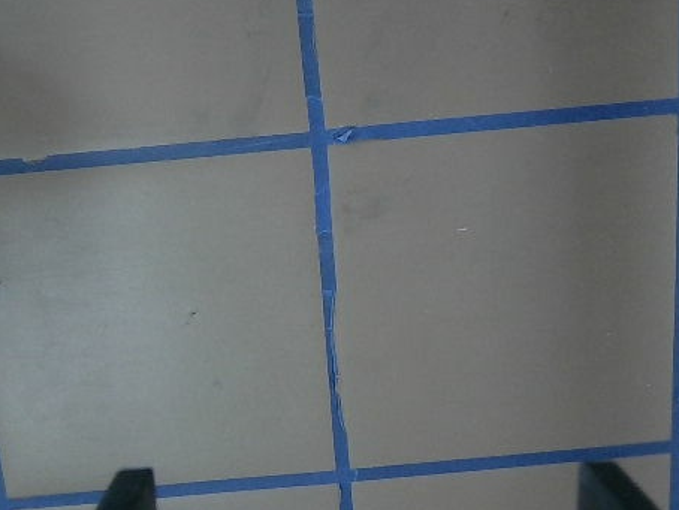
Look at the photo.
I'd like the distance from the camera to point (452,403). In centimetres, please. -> 49.1 cm
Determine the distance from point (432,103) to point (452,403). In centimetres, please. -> 20.7 cm
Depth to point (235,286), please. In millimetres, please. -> 464 mm
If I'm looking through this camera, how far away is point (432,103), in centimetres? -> 44.0 cm
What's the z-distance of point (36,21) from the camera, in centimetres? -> 41.6 cm
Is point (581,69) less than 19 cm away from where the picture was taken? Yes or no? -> no
